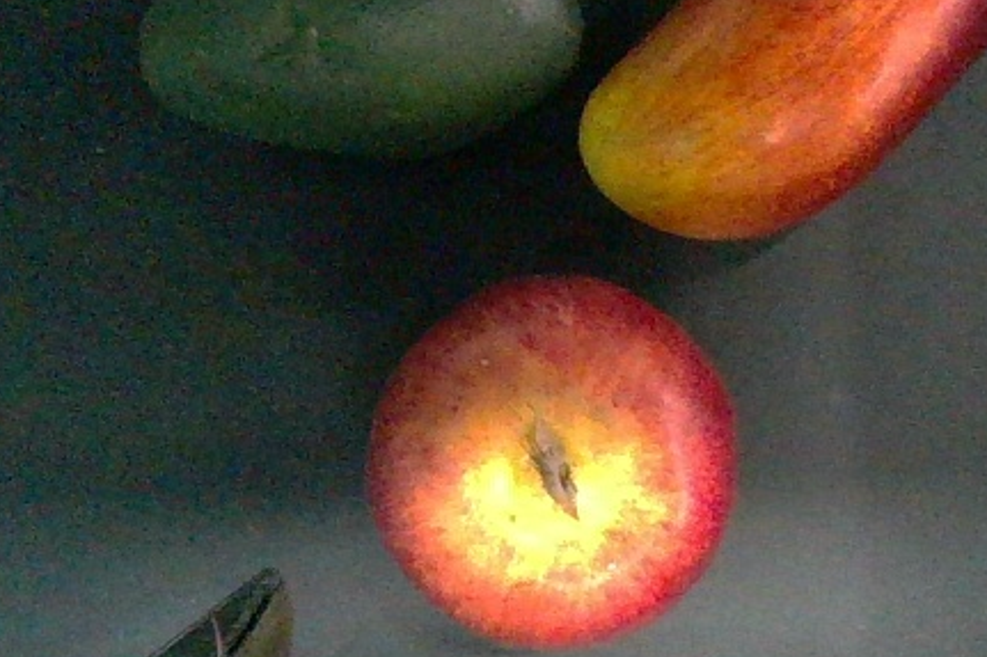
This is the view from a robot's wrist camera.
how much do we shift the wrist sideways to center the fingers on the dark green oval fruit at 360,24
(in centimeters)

Left 5.7 cm

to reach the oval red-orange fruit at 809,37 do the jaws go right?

Yes

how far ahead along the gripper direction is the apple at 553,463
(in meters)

~0.061 m

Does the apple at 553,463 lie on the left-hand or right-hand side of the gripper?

Left

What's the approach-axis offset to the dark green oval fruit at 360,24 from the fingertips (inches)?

~5.1 in

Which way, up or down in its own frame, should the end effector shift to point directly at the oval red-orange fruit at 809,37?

Up

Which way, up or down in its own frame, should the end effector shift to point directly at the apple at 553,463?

Down

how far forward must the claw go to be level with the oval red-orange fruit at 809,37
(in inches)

~5.2 in

